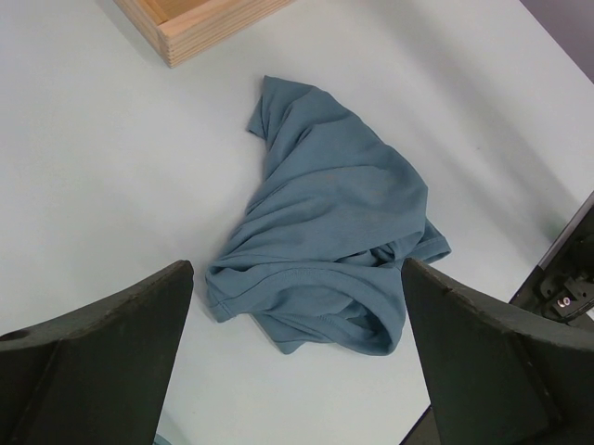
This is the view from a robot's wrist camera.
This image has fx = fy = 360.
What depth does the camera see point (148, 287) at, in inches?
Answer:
I'd say 4.3 in.
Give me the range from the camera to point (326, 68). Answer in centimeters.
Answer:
It's 46.1 cm away.
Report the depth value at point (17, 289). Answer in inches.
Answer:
12.8 in or so.
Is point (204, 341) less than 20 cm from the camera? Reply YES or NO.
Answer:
NO
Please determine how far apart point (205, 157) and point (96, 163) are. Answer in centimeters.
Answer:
They're about 10.8 cm apart.
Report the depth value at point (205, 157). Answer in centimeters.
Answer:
About 39.6 cm from the camera.
